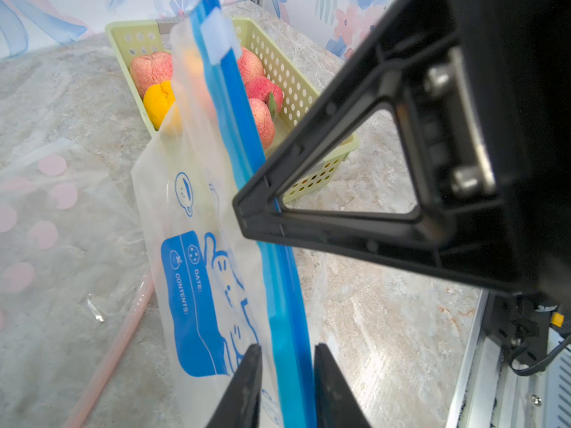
1. To get to the bag at <190, 235>, what vertical direction in the photo does the green basket at <137, 39> need to move in?
(A) up (B) down
B
2. Lateral avoidance of the bag at <190, 235>: which direction should the gripper move?
(A) left (B) right
B
3. Which horizontal direction in the frame should the gripper slide to get away from the green basket at <137, 39>?
(A) left (B) right
B
4. Along the camera's depth axis, is the green basket at <137, 39> closer or farther than the bag at <190, 235>?
(A) farther (B) closer
A
